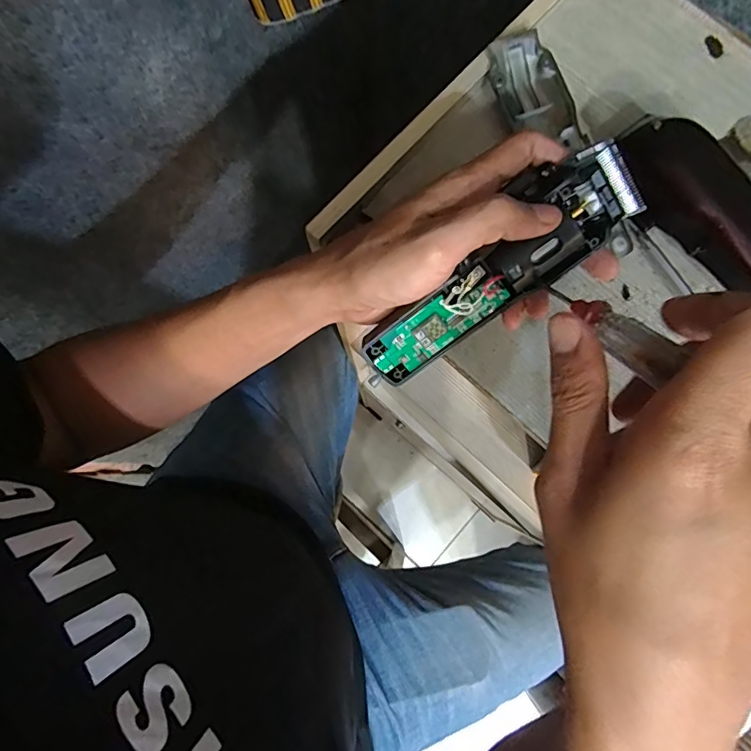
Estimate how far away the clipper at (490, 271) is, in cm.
28.5
